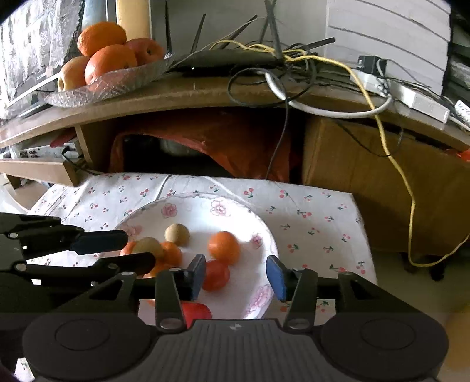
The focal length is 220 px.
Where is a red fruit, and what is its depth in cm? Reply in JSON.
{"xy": [216, 275], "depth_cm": 18.1}
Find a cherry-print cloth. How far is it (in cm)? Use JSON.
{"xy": [308, 223], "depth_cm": 25.4}
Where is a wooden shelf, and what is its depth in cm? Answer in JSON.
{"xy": [205, 94], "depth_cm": 24.1}
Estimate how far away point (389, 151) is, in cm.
23.9
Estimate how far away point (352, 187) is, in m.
0.302
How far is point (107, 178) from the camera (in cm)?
33.2
